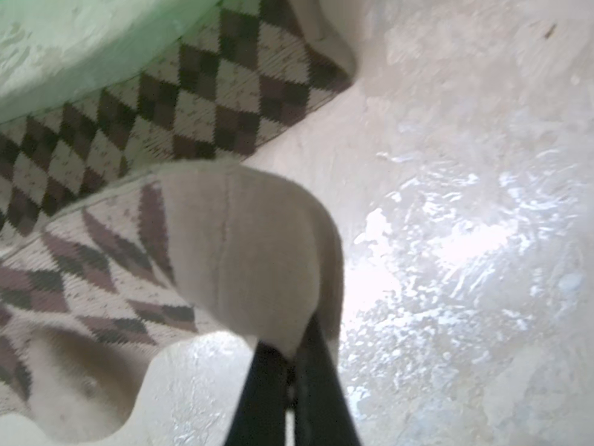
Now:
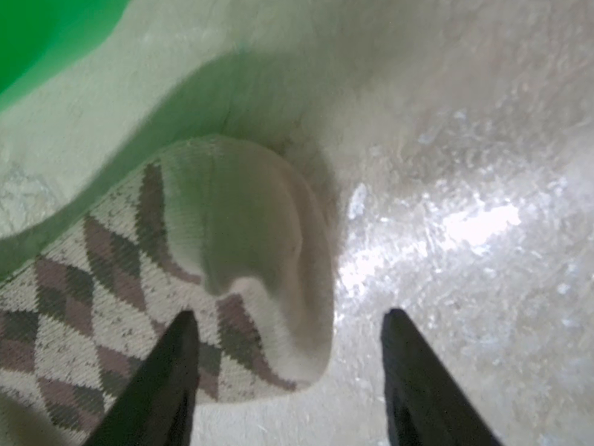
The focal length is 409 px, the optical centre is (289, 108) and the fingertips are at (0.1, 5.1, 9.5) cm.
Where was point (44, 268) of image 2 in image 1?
[185, 55]
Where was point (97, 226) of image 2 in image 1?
[229, 13]
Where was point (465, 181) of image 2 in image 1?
out of view
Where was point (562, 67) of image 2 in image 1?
out of view
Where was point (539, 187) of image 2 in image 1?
out of view
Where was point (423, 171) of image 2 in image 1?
out of view
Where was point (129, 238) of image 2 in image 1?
[253, 14]
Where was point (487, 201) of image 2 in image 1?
[458, 5]
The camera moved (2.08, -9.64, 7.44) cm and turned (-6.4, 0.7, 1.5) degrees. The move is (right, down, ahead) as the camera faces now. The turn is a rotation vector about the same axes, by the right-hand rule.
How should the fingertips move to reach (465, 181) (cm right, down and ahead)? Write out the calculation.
In image 1: out of view, so can't triangulate
Depth ≈ 11.9 cm
Right of the camera = (x - centre x) × depth / focal length = (465 - 289) × 11.9 / 409 = 5.1 cm
Down from the camera = (y - centre y) × depth / focal length = (181 - 108) × 11.9 / 409 = 2.1 cm
From the fingertips = (right, down, depth) - fingertips = (5.1, 2.1, 11.9) - (0.1, 5.1, 9.5) = (5.0, -3.0, 2.4) cm
Between the fingers? no
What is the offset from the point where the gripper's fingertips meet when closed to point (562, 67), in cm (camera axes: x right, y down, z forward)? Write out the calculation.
In image 1: out of view, so can't triangulate
Depth ≈ 10.7 cm
Right of the camera = (x - centre x) × depth / focal length = (562 - 289) × 10.7 / 409 = 7.1 cm
Down from the camera = (y - centre y) × depth / focal length = (67 - 108) × 10.7 / 409 = -1.1 cm
From the fingertips = (right, down, depth) - fingertips = (7.1, -1.1, 10.7) - (0.1, 5.1, 9.5) = (7.0, -6.2, 1.2) cm
Between the fingers? no
